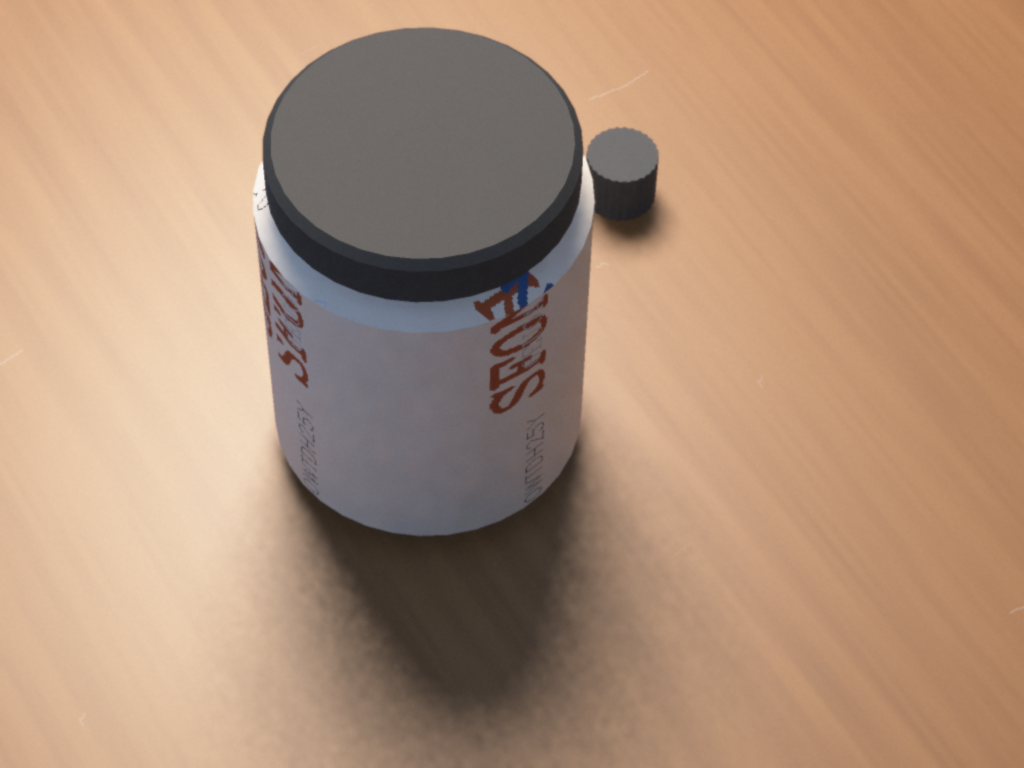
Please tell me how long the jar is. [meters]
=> 0.127 m.
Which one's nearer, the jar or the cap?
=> The jar.
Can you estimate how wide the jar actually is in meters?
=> 0.076 m.
